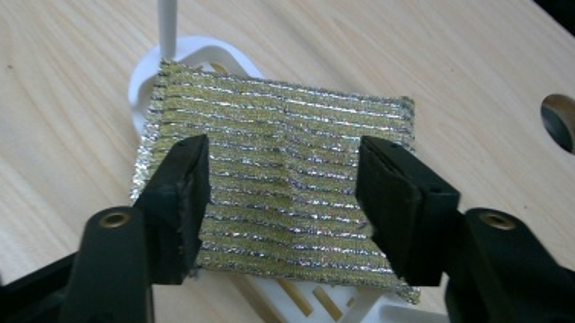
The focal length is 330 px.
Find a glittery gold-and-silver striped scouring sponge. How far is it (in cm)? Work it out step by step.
Location: (287, 229)
Opposite edges: (269, 276), (298, 86)
Span in the image = sqrt((298 - 269)**2 + (276 - 86)**2) = 192 px
Physical span ~ 8.2 cm
Depth = focal length * physical span / span in the image = 330 * 8.2 / 192 = 14.1 cm
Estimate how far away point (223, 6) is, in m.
0.21
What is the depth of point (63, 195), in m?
0.15
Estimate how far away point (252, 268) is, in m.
0.13
